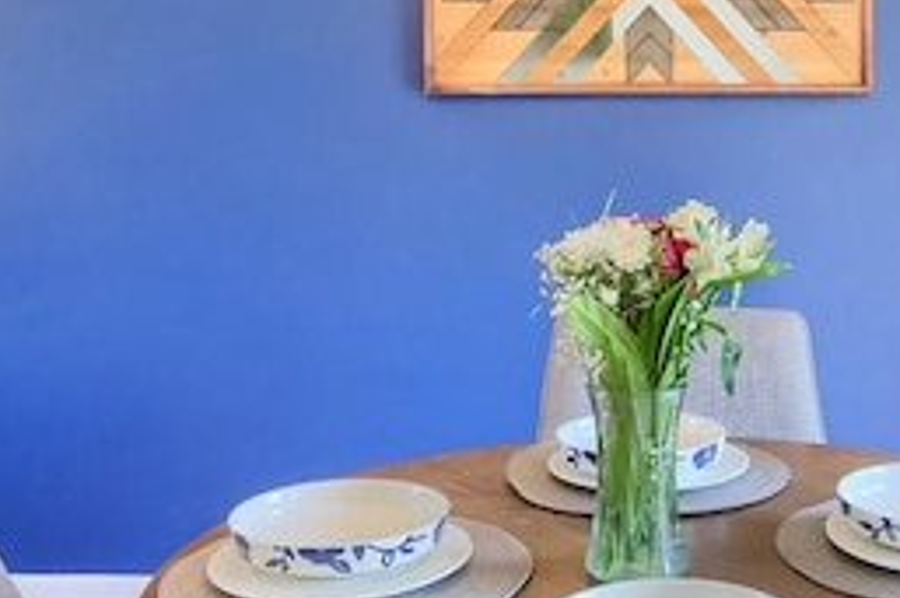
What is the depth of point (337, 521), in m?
1.226
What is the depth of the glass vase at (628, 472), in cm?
114.7
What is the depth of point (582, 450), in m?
1.497
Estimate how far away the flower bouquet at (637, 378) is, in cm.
112.5
